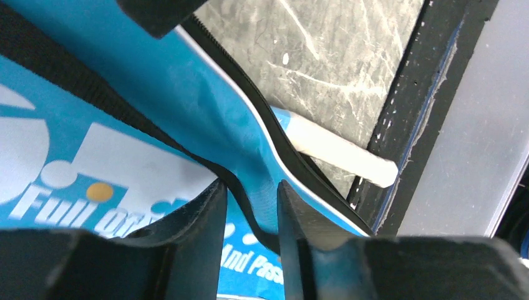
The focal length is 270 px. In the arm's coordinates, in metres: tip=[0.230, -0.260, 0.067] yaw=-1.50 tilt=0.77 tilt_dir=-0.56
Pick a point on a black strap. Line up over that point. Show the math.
Black strap: at (28, 47)
Going straight down, the gripper lands at: (233, 168)
Error right in the image ≈ -0.091 m
Error up in the image ≈ 0.069 m
Image right, in the arm's axes = (cos(yaw), sin(yaw)) = (cos(-1.50), sin(-1.50)) = (0.071, -0.997)
Image up, in the arm's axes = (-sin(yaw), cos(yaw)) = (0.997, 0.071)
Move = error right × image right + error up × image up = -0.091 × (0.071, -0.997) + 0.069 × (0.997, 0.071) = (0.062, 0.096) m
Goal = tip + move = (0.230, -0.260) + (0.062, 0.096) = (0.292, -0.164) m
Distance to move = √(0.062² + 0.096²) = 0.114 m
Already lined up (within 0.02 m)? 0.114 ≥ 0.02, so no
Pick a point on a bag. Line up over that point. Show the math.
Bag: at (138, 119)
Going straight down, the gripper lands at: (233, 168)
Error right in the image ≈ -0.052 m
Error up in the image ≈ 0.035 m
Image right, in the arm's axes = (cos(yaw), sin(yaw)) = (cos(-1.50), sin(-1.50)) = (0.071, -0.997)
Image up, in the arm's axes = (-sin(yaw), cos(yaw)) = (0.997, 0.071)
Move = error right × image right + error up × image up = -0.052 × (0.071, -0.997) + 0.035 × (0.997, 0.071) = (0.031, 0.054) m
Goal = tip + move = (0.230, -0.260) + (0.031, 0.054) = (0.261, -0.206) m
Distance to move = √(0.031² + 0.054²) = 0.062 m
Already lined up (within 0.02 m)? 0.062 ≥ 0.02, so no
